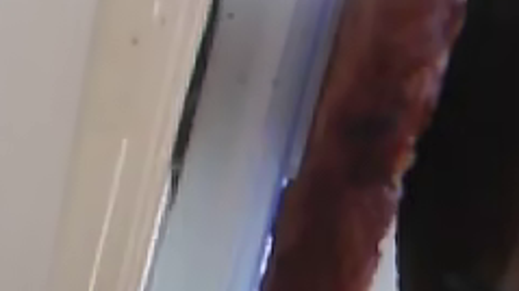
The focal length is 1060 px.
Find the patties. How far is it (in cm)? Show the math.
Location: (359, 118)
Edge pixels: (315, 108), (417, 137)
Span in the image = √((417 - 315)² + (137 - 108)²) = 106 px
True span ≈ 1.5 cm
Distance from the camera = focal length · true span / span in the image = 1060 · 1.5 / 106 = 15.0 cm
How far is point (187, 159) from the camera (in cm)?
23.8
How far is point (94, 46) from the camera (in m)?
0.23
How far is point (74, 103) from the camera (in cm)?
23.6
